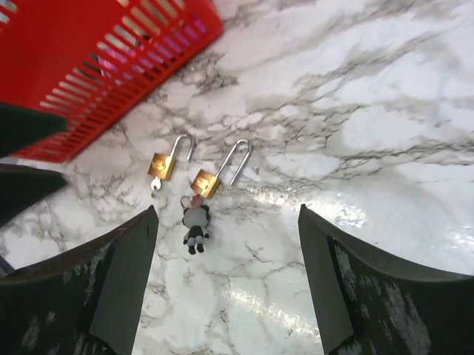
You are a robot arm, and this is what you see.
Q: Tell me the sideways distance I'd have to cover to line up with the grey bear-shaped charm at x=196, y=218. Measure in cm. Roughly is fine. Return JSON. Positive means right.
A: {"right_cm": -4}
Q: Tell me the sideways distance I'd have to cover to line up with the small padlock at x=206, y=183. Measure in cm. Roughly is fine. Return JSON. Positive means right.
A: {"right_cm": -3}
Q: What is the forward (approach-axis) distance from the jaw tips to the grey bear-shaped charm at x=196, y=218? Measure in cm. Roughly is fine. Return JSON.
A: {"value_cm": 9}
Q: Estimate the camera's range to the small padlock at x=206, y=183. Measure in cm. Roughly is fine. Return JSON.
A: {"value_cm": 33}
